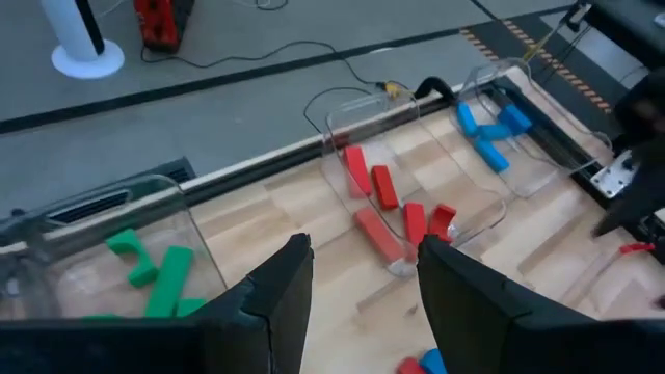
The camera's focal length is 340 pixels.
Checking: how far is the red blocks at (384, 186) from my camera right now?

54.0 centimetres

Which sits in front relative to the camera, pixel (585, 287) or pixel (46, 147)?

pixel (585, 287)

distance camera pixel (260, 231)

47.2 centimetres

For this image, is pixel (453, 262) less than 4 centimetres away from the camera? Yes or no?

no

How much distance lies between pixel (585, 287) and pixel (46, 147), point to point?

181.9 centimetres

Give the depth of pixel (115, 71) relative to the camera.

164.7 centimetres

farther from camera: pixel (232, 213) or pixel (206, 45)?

pixel (206, 45)

